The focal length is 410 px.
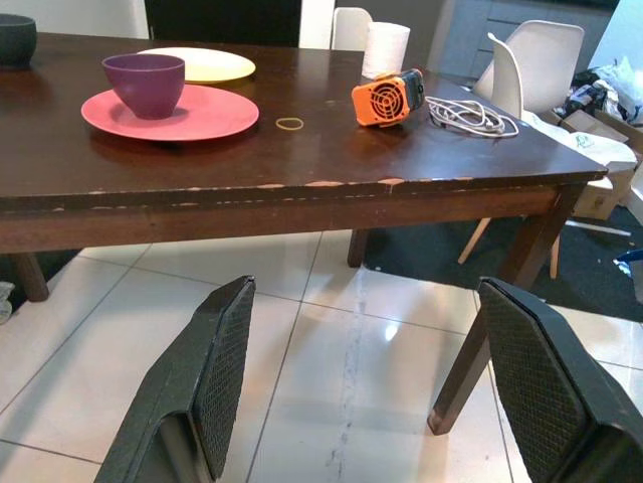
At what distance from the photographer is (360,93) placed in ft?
1.870

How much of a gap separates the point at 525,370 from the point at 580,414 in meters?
0.018

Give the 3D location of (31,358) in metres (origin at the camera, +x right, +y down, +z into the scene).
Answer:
(-0.706, 0.298, 0.976)

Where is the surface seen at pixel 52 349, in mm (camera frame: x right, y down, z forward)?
(-673, 283, 1003)

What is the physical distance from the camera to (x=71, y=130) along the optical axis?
0.477 m

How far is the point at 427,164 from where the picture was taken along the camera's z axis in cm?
50.6

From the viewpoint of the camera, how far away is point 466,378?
825 millimetres

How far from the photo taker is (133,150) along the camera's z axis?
450mm

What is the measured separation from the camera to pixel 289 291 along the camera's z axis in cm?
127.1

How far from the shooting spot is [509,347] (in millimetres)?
91

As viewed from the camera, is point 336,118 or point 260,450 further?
point 260,450

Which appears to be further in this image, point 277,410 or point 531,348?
point 277,410

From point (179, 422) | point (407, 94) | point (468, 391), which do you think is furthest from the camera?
point (468, 391)

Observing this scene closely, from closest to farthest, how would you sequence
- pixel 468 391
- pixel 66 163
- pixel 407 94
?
1. pixel 66 163
2. pixel 407 94
3. pixel 468 391

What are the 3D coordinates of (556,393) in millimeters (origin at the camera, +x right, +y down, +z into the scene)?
(41, 28, 72)

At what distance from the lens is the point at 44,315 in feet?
3.562

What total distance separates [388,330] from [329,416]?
0.327 m

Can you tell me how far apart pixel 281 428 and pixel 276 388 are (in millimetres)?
100

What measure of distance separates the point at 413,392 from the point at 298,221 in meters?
0.742

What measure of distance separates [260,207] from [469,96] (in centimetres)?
54.7

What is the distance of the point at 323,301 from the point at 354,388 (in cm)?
30.8

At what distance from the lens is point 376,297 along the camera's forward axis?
1293 mm

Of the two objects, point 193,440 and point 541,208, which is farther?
point 541,208
